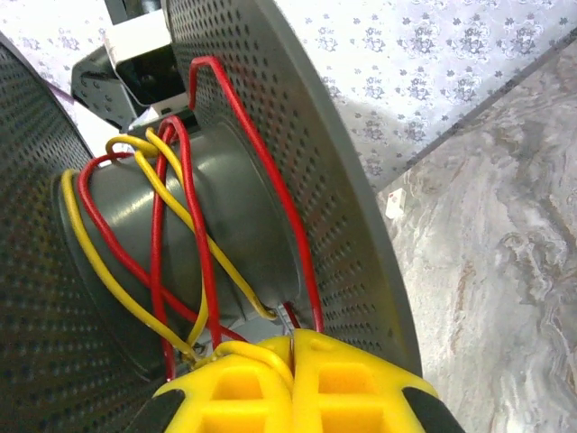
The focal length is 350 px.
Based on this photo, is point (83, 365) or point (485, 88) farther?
point (485, 88)

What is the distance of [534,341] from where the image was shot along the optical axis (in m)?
0.336

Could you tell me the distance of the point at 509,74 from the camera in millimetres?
652

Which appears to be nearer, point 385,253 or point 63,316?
point 385,253

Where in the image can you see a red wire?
[202, 244]

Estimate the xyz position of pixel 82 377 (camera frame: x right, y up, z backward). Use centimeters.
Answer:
(-7.1, -5.5, -11.9)

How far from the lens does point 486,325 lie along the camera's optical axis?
15.16 inches

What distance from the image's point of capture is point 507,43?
2.045 ft

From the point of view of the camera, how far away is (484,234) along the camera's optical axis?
46.4cm

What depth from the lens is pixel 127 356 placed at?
14.7 cm

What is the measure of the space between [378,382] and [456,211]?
526 mm

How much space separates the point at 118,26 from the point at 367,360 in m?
0.191

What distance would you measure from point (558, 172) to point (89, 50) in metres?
0.842

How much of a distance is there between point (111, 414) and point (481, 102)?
2.533ft

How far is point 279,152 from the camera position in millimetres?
106

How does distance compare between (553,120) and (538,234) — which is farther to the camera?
(553,120)

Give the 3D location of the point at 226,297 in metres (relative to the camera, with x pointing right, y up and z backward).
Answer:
(-0.027, -0.035, -0.154)

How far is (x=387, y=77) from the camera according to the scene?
0.679 m
